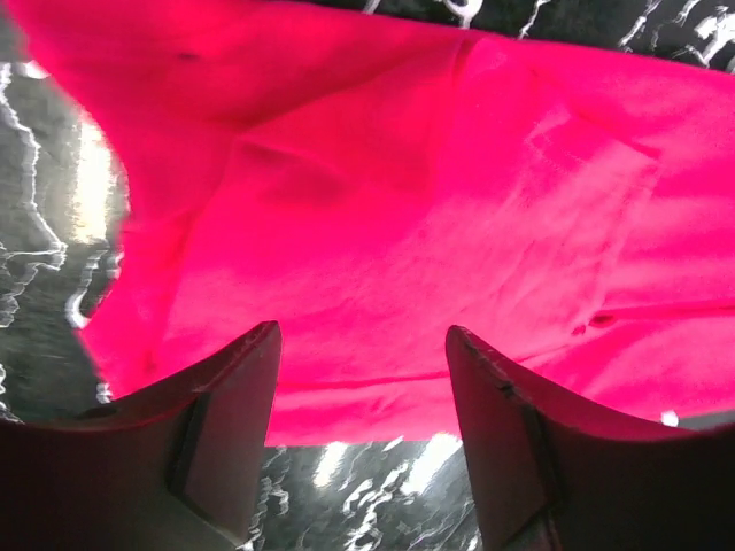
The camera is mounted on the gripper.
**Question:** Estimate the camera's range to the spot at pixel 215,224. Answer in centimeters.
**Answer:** The spot at pixel 215,224 sits about 16.7 centimeters away.

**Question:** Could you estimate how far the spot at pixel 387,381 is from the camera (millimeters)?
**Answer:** I'd estimate 229 millimeters.

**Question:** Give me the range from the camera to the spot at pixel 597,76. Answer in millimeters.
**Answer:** I'd say 174 millimeters.

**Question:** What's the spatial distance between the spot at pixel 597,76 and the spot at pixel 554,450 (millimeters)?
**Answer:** 160 millimeters or so.

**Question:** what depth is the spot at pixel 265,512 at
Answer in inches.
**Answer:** Its depth is about 11.4 inches.

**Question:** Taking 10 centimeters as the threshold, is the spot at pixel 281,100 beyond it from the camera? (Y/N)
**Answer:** Y.

